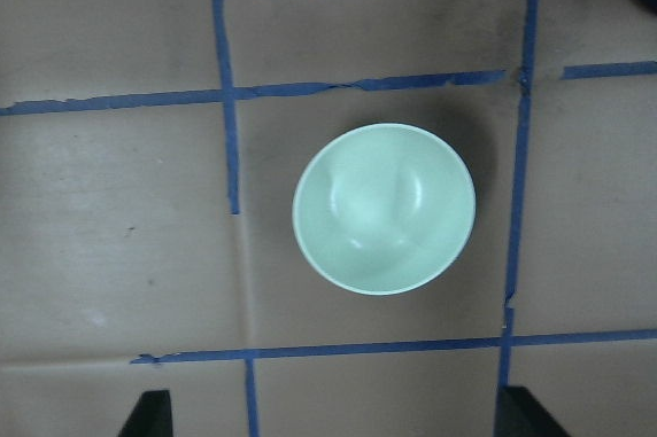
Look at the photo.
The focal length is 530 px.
[INFO] hand lateral shift for the green bowl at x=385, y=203: right 6.6 centimeters
[INFO] fingers to the green bowl forward along the gripper's axis: 29.5 centimeters
